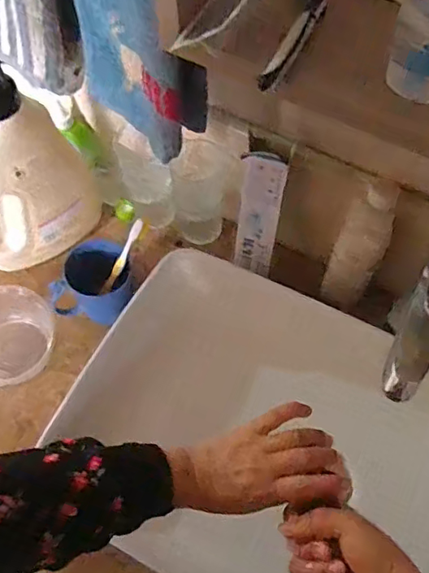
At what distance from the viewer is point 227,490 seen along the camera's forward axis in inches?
17.72

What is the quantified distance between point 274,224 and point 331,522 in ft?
1.24

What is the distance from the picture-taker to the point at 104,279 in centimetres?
70.3

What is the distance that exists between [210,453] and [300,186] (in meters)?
0.38

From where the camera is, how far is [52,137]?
0.66 metres

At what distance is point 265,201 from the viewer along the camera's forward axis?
0.66 metres

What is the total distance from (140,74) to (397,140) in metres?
0.25

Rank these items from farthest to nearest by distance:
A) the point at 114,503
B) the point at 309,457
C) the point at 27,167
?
the point at 27,167 → the point at 309,457 → the point at 114,503

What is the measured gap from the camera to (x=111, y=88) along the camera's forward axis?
547 millimetres

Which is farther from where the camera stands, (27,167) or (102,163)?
(102,163)

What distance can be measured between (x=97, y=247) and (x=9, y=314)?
0.544 ft

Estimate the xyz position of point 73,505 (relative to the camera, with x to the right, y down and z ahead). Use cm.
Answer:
(-10.3, 16.3, 38.5)

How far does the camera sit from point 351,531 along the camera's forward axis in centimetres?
41.2

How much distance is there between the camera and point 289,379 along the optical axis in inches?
28.77

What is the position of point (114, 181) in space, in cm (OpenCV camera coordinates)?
(-14.7, -15.3, 82.5)

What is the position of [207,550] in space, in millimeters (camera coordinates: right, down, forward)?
(-7, 305, 586)

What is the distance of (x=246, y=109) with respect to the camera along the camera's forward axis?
0.58 m

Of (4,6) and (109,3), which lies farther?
(4,6)

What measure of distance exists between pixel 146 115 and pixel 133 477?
1.138 ft

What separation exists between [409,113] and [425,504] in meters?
0.49

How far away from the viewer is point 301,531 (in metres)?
0.43

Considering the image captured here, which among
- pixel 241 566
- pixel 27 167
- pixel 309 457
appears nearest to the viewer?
pixel 309 457
